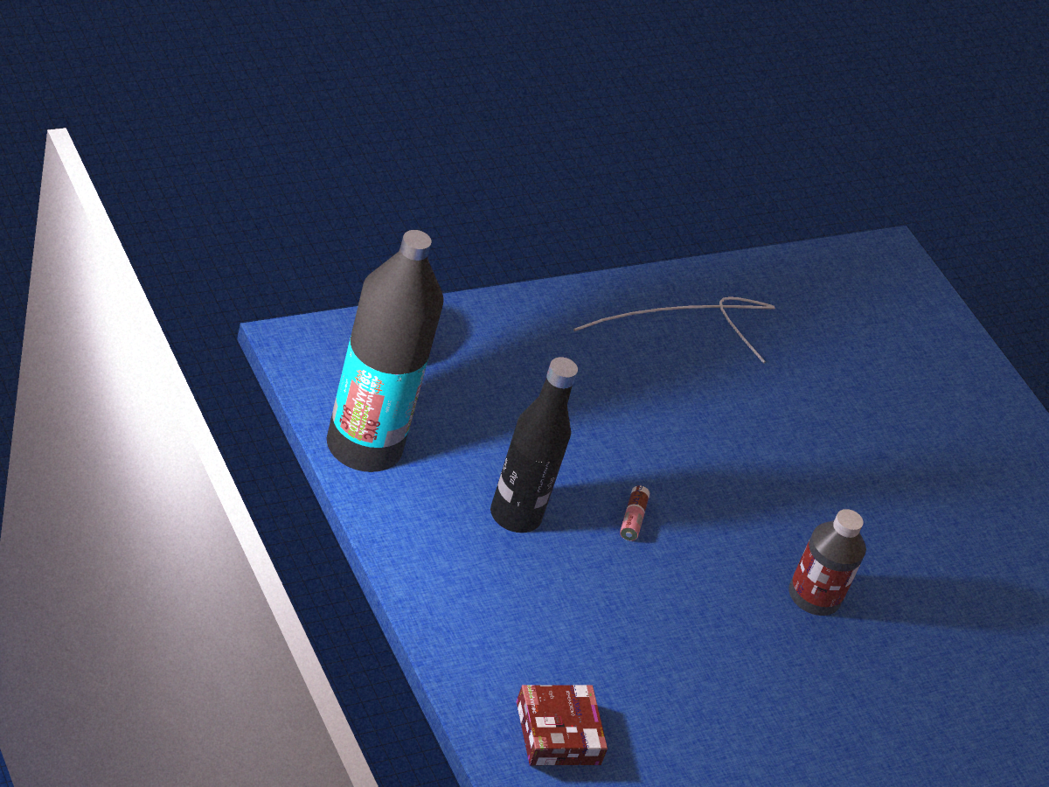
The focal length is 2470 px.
**Is the surface at (1032, 504) further back in the scene than the box near (561, 725)?
1: Yes
2: No**
1

**Is the surface at (735, 148) further back in the scene than the bottle near (536, 453)?
1: Yes
2: No**
1

**At what distance from the camera does the surface at (350, 466) appear?
1: 4.72m
2: 2.77m**
2

